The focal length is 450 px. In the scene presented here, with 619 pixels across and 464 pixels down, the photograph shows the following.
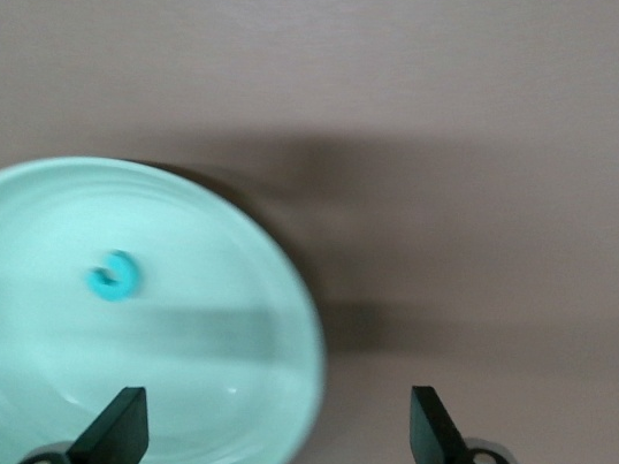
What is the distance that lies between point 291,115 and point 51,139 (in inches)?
4.46

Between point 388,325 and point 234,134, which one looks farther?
point 388,325

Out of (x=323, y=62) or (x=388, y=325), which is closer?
(x=323, y=62)

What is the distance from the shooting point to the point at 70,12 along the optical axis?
19.0 cm

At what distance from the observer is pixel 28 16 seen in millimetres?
190

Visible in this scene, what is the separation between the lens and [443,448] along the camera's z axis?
0.376ft

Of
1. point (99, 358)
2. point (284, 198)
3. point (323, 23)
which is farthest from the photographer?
point (99, 358)

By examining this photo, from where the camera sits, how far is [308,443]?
255mm

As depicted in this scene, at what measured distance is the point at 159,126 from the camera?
20.3cm

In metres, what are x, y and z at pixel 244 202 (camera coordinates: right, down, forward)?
(-0.031, -0.014, 0.214)

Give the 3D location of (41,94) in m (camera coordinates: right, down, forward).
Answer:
(-0.122, -0.062, 0.200)

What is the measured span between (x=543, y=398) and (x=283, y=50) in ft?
0.744

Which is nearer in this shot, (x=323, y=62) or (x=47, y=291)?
(x=323, y=62)

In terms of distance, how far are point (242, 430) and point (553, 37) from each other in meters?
0.242

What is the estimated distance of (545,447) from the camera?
0.834ft

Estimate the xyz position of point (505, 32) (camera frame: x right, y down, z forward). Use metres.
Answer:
(0.084, -0.086, 0.190)

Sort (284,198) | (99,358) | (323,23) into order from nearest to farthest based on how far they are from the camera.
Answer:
(323,23) < (284,198) < (99,358)

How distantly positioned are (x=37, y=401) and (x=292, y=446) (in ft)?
0.465

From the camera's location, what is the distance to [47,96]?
20.0 cm

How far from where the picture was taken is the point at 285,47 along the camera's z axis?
7.59 inches

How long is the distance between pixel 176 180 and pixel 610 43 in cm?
19.5

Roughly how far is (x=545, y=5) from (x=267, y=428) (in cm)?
23.8

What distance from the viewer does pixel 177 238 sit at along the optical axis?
0.211 metres
